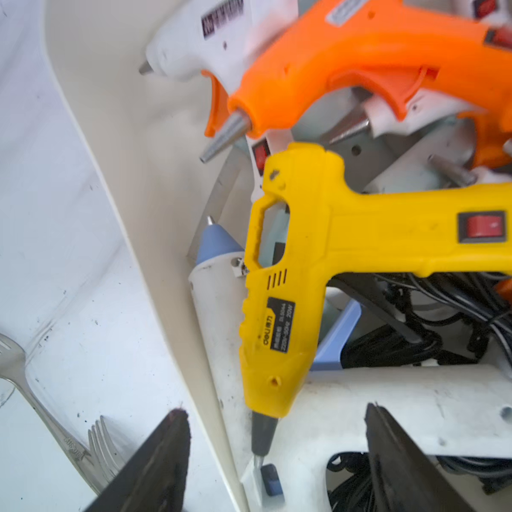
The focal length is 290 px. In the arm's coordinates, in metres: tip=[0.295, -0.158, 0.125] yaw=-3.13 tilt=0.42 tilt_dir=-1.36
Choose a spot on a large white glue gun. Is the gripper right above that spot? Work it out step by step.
Large white glue gun: at (422, 417)
Where the gripper would land: (272, 392)
Error right in the image ~ 0.066 m
Error up in the image ~ -0.020 m
Image right, in the arm's axes = (cos(yaw), sin(yaw)) = (cos(-3.13), sin(-3.13)) = (-1.000, -0.012)
Image up, in the arm's axes = (-sin(yaw), cos(yaw)) = (0.012, -1.000)
Move = error right * image right + error up * image up = 0.066 * (-1.000, -0.012) + (-0.020) * (0.012, -1.000) = (-0.066, 0.019) m
New position = tip + move = (0.295, -0.158) + (-0.066, 0.019) = (0.229, -0.139) m
Length of the move = sqrt((-0.066)**2 + 0.019**2) = 0.069 m
Lined up (within 0.02 m)? 0.069 >= 0.02, so no
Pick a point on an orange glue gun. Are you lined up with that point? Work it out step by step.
Orange glue gun: at (378, 66)
Where the gripper would land: (272, 392)
Error right in the image ~ 0.042 m
Error up in the image ~ 0.123 m
Image right, in the arm's axes = (cos(yaw), sin(yaw)) = (cos(-3.13), sin(-3.13)) = (-1.000, -0.012)
Image up, in the arm's axes = (-sin(yaw), cos(yaw)) = (0.012, -1.000)
Move = error right * image right + error up * image up = 0.042 * (-1.000, -0.012) + 0.123 * (0.012, -1.000) = (-0.041, -0.124) m
New position = tip + move = (0.295, -0.158) + (-0.041, -0.124) = (0.254, -0.282) m
Length of the move = sqrt((-0.041)**2 + (-0.124)**2) = 0.131 m
Lined up (within 0.02 m)? 0.131 >= 0.02, so no
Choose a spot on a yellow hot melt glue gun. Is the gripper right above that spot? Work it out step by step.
Yellow hot melt glue gun: at (356, 231)
Where the gripper would land: (272, 392)
Error right in the image ~ 0.031 m
Error up in the image ~ 0.059 m
Image right, in the arm's axes = (cos(yaw), sin(yaw)) = (cos(-3.13), sin(-3.13)) = (-1.000, -0.012)
Image up, in the arm's axes = (-sin(yaw), cos(yaw)) = (0.012, -1.000)
Move = error right * image right + error up * image up = 0.031 * (-1.000, -0.012) + 0.059 * (0.012, -1.000) = (-0.030, -0.059) m
New position = tip + move = (0.295, -0.158) + (-0.030, -0.059) = (0.265, -0.217) m
Length of the move = sqrt((-0.030)**2 + (-0.059)**2) = 0.066 m
Lined up (within 0.02 m)? 0.066 >= 0.02, so no
